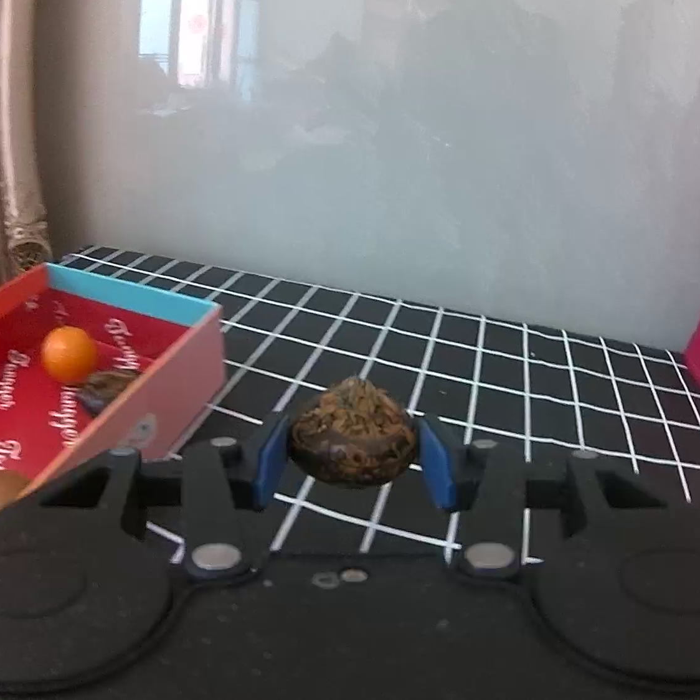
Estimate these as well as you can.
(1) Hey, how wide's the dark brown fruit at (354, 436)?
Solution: About 28mm
